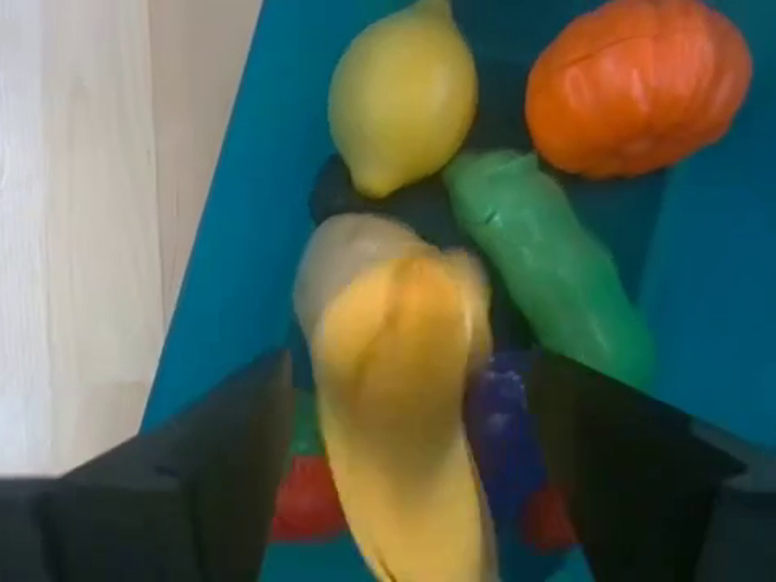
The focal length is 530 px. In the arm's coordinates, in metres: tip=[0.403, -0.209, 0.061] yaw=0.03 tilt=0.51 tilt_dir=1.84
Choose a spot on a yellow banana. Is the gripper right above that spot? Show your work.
Yellow banana: pixel (398, 388)
Spot straight below the gripper: (399, 376)
Offset right in the image ~ 0.000 m
Offset up in the image ~ -0.002 m
Image right, in the arm's axes = (cos(yaw), sin(yaw)) = (cos(0.03), sin(0.03)) = (1.000, 0.030)
Image up, in the arm's axes = (-sin(yaw), cos(yaw)) = (-0.030, 1.000)
Move = offset right * image right + offset up * image up = 0.000 * (1.000, 0.030) + (-0.002) * (-0.030, 1.000) = (0.000, -0.002) m
Goal = tip + move = (0.403, -0.209) + (0.000, -0.002) = (0.403, -0.211) m
Length of the move = sqrt(0.000**2 + (-0.002)**2) = 0.002 m
Lined up (within 0.02 m)? 0.002 < 0.02, so yes
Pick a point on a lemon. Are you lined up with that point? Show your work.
Lemon: pixel (403, 97)
Spot straight below the gripper: (399, 376)
Offset right in the image ~ 0.000 m
Offset up in the image ~ 0.073 m
Image right, in the arm's axes = (cos(yaw), sin(yaw)) = (cos(0.03), sin(0.03)) = (1.000, 0.030)
Image up, in the arm's axes = (-sin(yaw), cos(yaw)) = (-0.030, 1.000)
Move = offset right * image right + offset up * image up = 0.000 * (1.000, 0.030) + 0.073 * (-0.030, 1.000) = (-0.002, 0.073) m
Goal = tip + move = (0.403, -0.209) + (-0.002, 0.073) = (0.401, -0.136) m
Length of the move = sqrt((-0.002)**2 + 0.073**2) = 0.073 m
Lined up (within 0.02 m)? 0.073 >= 0.02, so no
